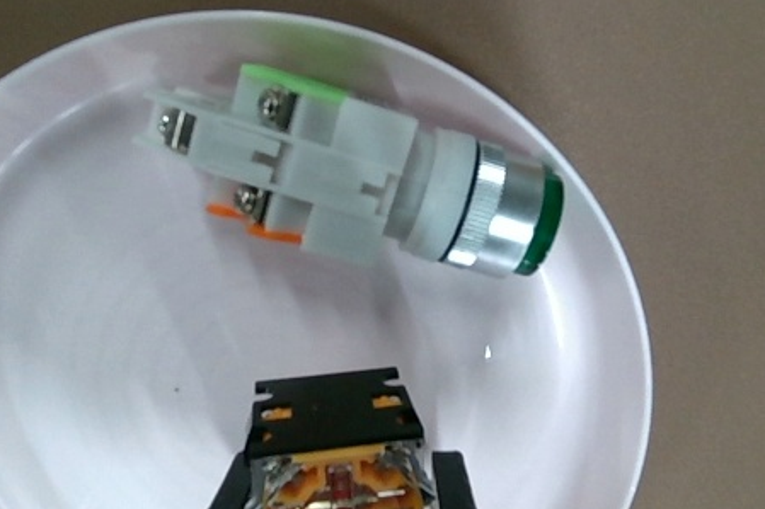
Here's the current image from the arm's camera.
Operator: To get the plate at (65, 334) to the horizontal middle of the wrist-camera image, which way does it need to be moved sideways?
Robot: right
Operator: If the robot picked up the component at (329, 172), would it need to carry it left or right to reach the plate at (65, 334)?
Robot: left
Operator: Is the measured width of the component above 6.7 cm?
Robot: nope
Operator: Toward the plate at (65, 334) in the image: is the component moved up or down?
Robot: down
